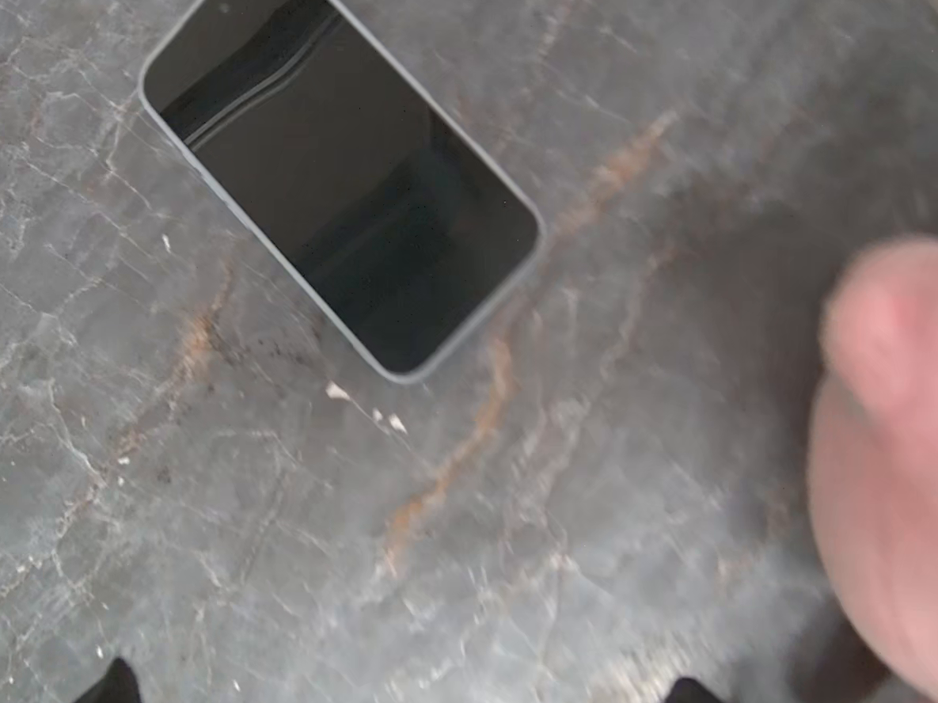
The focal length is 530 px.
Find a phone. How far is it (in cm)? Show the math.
Position in the image: (390, 215)
Opposite edges: (258, 236), (416, 83)
Apparent span = √((416 - 258)² + (236 - 83)²) = 220 px
True span ≈ 7.5 cm
Depth = focal length × true span / apparent span = 530 × 7.5 / 220 = 18.1 cm
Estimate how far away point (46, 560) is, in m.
0.204
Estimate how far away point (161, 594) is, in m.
0.198
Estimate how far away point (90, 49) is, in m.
0.212
